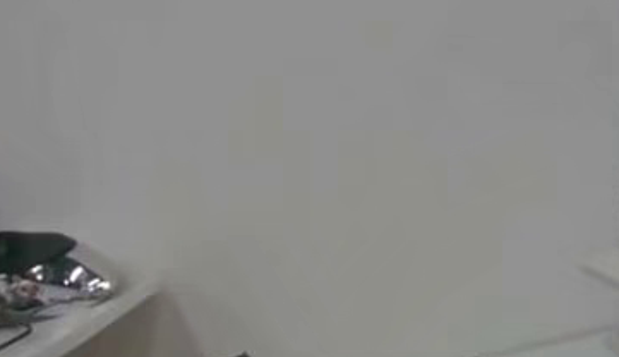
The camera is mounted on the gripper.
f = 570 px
Judging by eye, the spot at pixel (199, 253) is 73.6 cm from the camera.
The spot at pixel (143, 206) is at a depth of 74.1 cm.
The depth of the spot at pixel (66, 45) is 74.2 cm.
The camera is separated from the spot at pixel (575, 246) by 66.7 cm.
The z-distance from the camera to the spot at pixel (506, 110) is 66.8 cm.
The camera is separated from the spot at pixel (309, 337) by 72.3 cm.
The camera is separated from the spot at pixel (443, 313) by 69.6 cm.
Measured point to point, the spot at pixel (143, 206) and the spot at pixel (443, 313) are 40.9 cm apart.
